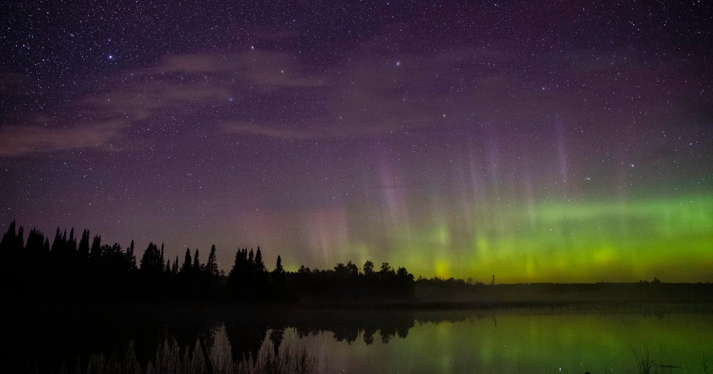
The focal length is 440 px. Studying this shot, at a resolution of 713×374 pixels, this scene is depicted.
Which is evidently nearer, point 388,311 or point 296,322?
point 296,322

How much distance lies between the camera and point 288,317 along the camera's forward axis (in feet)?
198

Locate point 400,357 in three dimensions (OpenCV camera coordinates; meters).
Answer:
(2.47, 9.54, 24.80)

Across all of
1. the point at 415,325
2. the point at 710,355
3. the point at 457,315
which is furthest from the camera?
the point at 457,315

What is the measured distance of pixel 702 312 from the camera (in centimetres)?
6531

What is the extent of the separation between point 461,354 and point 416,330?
1636 cm

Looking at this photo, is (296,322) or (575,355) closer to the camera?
(575,355)

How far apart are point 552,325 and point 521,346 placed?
64.2ft

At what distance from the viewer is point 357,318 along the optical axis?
58000mm

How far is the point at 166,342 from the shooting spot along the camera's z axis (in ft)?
87.1

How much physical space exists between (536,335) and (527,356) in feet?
40.1

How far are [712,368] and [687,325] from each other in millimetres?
29061

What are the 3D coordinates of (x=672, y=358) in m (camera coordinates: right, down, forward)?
(16.81, 9.14, 23.59)

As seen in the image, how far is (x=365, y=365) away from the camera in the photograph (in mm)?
22109

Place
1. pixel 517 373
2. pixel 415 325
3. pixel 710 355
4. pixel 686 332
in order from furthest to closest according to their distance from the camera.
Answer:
1. pixel 415 325
2. pixel 686 332
3. pixel 710 355
4. pixel 517 373

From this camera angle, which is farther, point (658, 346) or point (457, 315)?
point (457, 315)

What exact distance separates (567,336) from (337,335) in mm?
18432

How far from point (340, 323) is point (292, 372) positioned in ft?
102

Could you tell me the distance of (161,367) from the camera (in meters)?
17.2

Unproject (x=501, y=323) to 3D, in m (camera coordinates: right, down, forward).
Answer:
(16.21, 15.28, 49.53)

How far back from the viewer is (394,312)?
244 ft

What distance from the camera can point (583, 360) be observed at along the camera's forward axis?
925 inches

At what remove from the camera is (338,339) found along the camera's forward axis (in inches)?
1303
